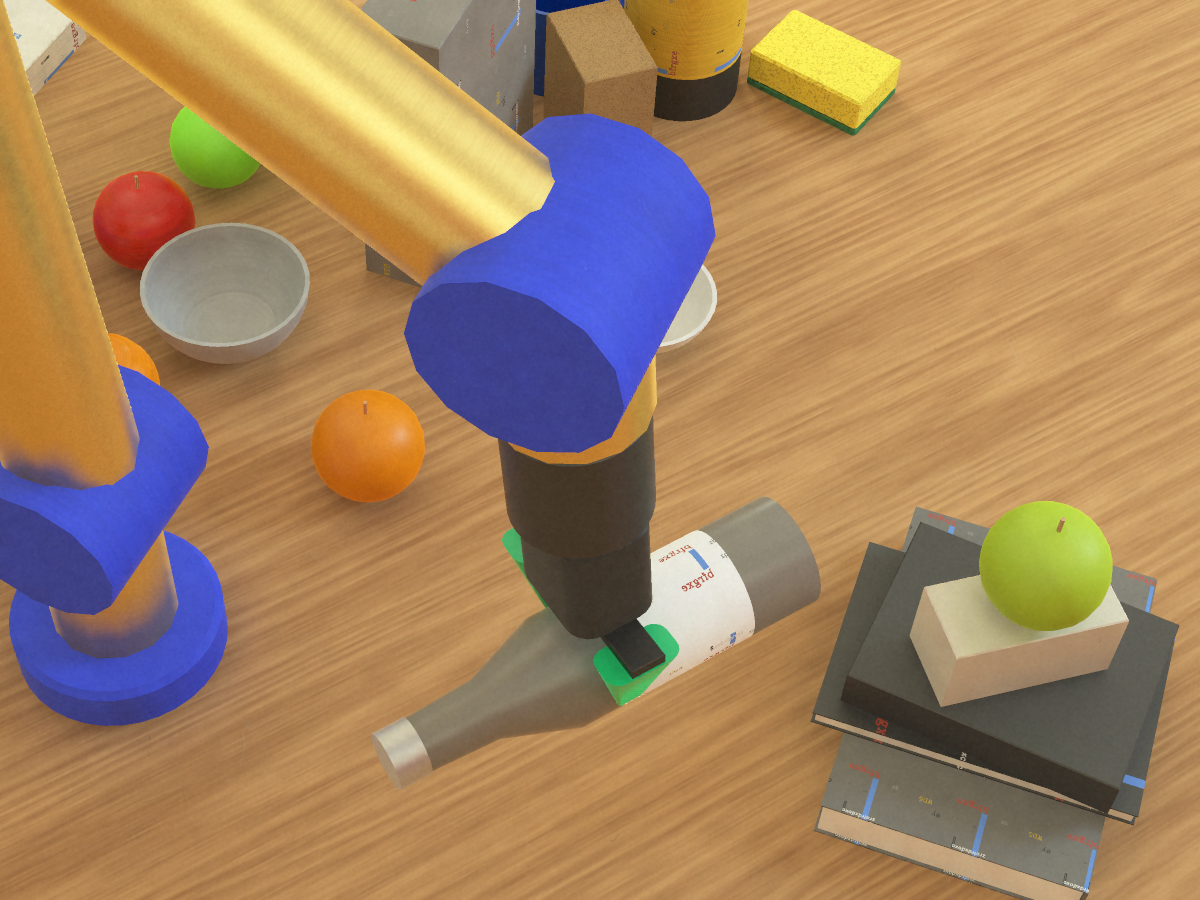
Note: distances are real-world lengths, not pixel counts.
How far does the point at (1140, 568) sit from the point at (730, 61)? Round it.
47 centimetres.
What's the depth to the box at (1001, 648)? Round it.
108 centimetres.
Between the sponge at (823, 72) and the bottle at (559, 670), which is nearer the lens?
The bottle.
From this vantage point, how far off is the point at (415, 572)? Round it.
124 centimetres.
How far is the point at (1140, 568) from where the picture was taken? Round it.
127 centimetres.
